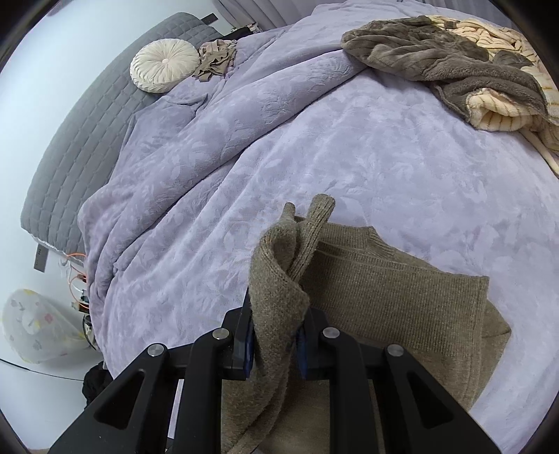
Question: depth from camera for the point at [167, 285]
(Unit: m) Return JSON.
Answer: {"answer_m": 0.357}

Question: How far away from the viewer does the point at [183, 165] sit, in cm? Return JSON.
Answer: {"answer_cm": 37.4}

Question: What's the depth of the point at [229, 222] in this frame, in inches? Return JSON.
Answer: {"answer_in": 12.8}

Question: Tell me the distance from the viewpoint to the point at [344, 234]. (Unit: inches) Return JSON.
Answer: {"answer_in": 8.6}

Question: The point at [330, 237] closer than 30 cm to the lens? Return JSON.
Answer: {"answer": true}

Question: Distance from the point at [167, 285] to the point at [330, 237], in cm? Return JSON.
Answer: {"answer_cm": 30.2}

